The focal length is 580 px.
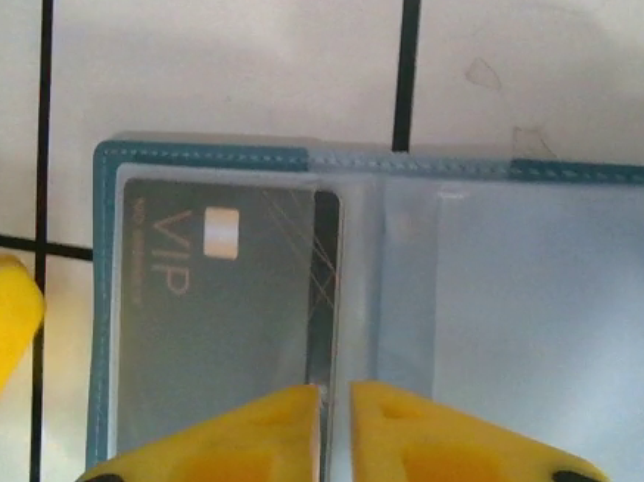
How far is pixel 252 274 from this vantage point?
130mm

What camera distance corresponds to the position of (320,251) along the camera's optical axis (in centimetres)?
12.4

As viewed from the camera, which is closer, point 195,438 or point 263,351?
point 195,438

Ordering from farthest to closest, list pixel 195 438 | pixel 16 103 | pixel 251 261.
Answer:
pixel 16 103, pixel 251 261, pixel 195 438

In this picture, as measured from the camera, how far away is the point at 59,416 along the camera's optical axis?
0.548 ft

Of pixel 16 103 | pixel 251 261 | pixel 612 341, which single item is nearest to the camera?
pixel 612 341

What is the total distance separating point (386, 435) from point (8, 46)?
15.0 cm

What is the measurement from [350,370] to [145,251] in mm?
56

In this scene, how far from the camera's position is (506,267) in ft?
0.369

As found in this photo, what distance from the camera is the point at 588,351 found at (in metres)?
0.110

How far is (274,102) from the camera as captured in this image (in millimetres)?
134

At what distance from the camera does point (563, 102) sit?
113mm

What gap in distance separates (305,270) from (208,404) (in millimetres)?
41

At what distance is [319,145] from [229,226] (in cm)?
2.7

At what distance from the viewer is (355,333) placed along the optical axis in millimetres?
124

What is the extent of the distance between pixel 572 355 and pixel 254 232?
0.069 m

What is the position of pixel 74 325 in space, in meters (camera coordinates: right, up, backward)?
(-0.068, -0.023, -0.162)

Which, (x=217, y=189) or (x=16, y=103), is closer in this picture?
(x=217, y=189)

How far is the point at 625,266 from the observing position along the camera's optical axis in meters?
0.106

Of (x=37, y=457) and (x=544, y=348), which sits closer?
(x=544, y=348)

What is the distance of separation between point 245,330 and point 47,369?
0.234ft

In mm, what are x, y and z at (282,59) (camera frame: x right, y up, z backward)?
(-9, 42, -132)

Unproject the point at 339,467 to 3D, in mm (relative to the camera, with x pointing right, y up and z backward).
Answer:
(4, -49, -129)
